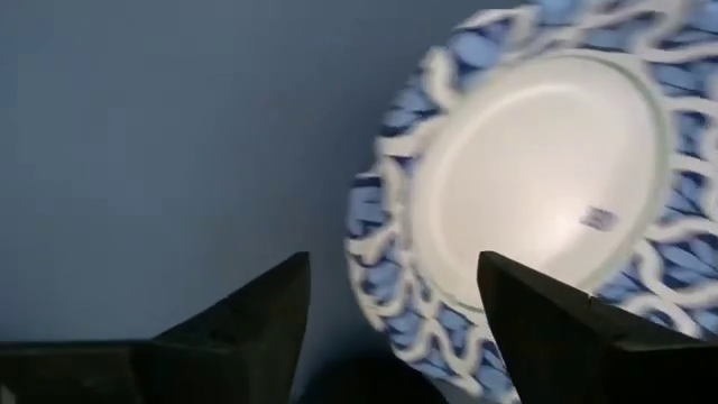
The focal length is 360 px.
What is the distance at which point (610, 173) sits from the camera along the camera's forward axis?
0.598 ft

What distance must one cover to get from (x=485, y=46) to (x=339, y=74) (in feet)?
0.217

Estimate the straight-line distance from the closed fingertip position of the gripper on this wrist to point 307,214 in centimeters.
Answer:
8.6

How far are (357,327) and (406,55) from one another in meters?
0.155

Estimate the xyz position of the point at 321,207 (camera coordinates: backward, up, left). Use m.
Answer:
(-0.185, -0.001, 0.021)

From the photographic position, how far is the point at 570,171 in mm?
181

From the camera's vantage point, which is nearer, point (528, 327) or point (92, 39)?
point (528, 327)

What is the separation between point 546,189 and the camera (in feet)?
0.599

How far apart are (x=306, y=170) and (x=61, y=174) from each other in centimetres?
10.8

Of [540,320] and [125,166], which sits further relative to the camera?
[125,166]

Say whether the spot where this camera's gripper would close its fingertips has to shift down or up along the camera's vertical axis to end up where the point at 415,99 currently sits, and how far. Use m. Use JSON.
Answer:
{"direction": "up", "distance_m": 0.052}

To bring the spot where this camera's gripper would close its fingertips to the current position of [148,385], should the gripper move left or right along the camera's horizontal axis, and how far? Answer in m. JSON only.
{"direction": "left", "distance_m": 0.033}

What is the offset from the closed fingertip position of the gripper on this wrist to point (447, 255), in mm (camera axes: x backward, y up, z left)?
(-70, -6, -32)

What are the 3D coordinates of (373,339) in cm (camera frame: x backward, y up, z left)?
(-22.7, -8.5, -0.7)

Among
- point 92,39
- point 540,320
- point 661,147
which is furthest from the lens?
point 661,147

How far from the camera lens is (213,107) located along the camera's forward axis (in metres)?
0.158

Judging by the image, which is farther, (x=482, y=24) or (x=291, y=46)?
(x=291, y=46)

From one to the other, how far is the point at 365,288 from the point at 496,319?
0.192 ft

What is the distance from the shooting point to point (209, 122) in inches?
6.31

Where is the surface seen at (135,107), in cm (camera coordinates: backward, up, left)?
(-15.3, 4.1, 9.6)

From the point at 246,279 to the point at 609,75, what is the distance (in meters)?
0.202

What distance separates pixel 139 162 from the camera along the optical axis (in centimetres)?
16.3

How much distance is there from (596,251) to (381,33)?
160mm

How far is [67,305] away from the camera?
0.188m

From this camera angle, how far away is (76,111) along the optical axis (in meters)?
0.149

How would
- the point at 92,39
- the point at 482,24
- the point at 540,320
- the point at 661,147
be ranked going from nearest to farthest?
1. the point at 540,320
2. the point at 482,24
3. the point at 92,39
4. the point at 661,147

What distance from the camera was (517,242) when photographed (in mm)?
191
